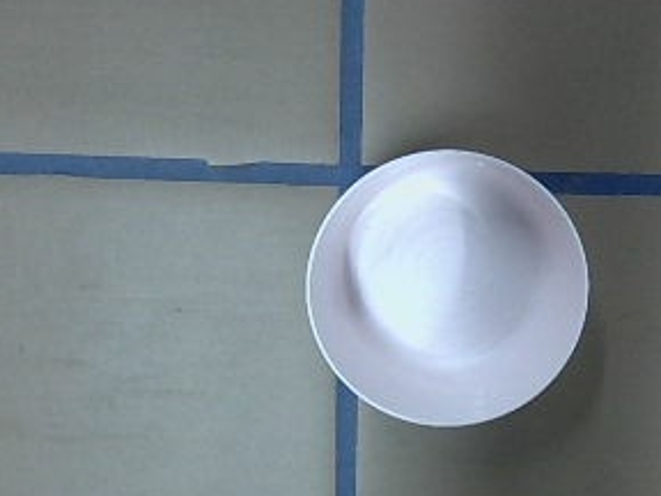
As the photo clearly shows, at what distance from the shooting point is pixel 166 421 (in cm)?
51.1

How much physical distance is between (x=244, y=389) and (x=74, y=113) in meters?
0.144

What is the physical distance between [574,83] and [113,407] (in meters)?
0.259

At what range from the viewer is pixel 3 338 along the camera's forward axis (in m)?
0.510

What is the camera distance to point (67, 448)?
0.518 metres

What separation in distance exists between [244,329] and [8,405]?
11.7 centimetres

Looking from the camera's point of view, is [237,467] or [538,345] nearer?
[538,345]

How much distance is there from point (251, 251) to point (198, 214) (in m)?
0.028

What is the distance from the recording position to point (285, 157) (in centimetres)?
48.3

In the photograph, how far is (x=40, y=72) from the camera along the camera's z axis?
48.7 cm

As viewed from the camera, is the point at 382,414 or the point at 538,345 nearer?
the point at 538,345

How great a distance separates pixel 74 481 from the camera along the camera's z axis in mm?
520

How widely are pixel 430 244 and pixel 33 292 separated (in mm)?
182

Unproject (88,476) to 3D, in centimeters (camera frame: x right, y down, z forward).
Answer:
(-11.5, 10.9, 51.9)

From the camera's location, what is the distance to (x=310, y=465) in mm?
508

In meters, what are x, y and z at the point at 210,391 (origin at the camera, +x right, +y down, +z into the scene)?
(-0.056, 0.067, 0.506)

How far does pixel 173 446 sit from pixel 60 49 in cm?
18.6

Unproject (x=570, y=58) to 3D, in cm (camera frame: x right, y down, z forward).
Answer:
(10.5, -8.3, 46.3)

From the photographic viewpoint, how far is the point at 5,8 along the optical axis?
1.584ft

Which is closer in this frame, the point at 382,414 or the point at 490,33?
the point at 490,33

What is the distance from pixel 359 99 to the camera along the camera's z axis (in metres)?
0.475
